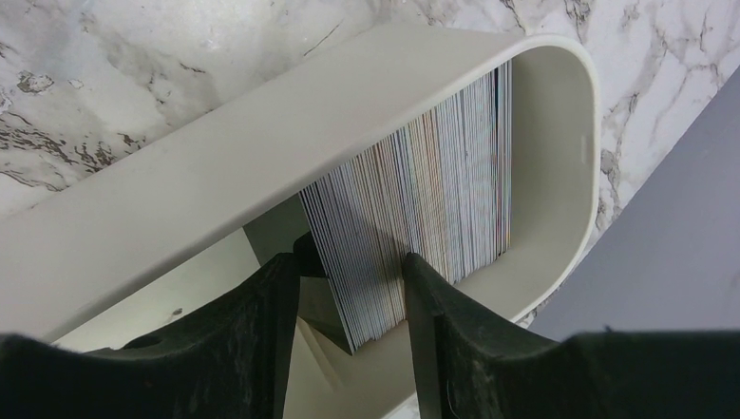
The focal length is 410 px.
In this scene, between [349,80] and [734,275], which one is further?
[734,275]

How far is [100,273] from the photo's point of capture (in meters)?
0.09

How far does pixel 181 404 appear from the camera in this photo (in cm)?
5.7

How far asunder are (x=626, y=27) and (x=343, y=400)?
0.25m

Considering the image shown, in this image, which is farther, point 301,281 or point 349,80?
point 301,281

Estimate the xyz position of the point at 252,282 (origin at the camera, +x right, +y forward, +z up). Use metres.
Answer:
(-0.032, 0.111, -0.020)

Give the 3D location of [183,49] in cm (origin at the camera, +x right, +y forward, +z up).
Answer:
(-6.2, 13.5, 5.3)

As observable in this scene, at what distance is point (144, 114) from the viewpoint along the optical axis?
5.42 inches

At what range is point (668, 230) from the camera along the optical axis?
33.3 cm

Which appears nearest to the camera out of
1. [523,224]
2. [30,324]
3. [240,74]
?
[30,324]

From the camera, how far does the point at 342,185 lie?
12.2cm

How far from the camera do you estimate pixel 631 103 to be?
10.73 inches

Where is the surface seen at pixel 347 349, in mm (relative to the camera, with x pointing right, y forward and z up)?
(-9, 156, -53)

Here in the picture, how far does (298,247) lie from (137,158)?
0.200 ft

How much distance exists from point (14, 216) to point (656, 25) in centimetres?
33.5

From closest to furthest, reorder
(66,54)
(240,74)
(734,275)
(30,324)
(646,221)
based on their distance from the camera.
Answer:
(30,324)
(66,54)
(240,74)
(734,275)
(646,221)

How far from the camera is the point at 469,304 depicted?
9.5cm

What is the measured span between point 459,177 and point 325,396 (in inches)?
3.63

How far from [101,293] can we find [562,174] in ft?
0.49

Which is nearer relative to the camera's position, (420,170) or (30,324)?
(30,324)

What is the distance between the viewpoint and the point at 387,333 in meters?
0.16

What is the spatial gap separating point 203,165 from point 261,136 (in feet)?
0.06

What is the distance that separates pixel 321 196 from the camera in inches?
4.69
